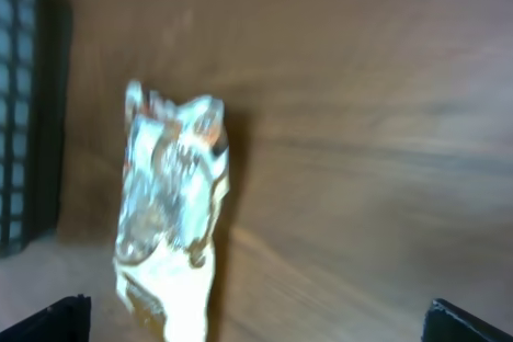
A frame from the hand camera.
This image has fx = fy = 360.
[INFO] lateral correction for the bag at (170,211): left
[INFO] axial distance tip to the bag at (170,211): 195 millimetres
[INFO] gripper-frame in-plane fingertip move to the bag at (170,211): 73 millimetres left; 73 millimetres down
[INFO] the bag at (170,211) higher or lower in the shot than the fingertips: higher
